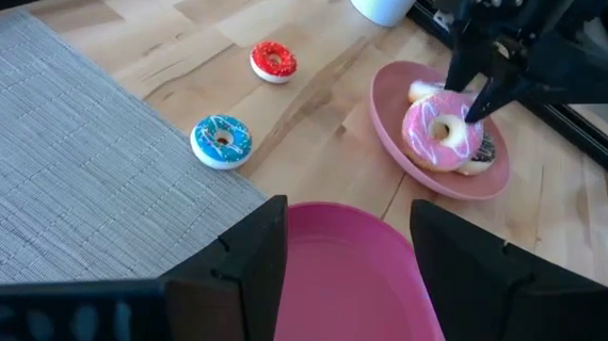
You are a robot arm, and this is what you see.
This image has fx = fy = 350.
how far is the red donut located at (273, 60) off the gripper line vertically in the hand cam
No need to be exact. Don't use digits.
up by twenty-five millimetres
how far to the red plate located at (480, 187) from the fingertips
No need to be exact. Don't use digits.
three hundred twenty-one millimetres
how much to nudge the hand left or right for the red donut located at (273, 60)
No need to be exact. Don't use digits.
left by sixty-four millimetres
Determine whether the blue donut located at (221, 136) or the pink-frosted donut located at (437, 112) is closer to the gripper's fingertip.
the blue donut
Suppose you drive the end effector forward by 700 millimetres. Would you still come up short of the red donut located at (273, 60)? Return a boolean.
false
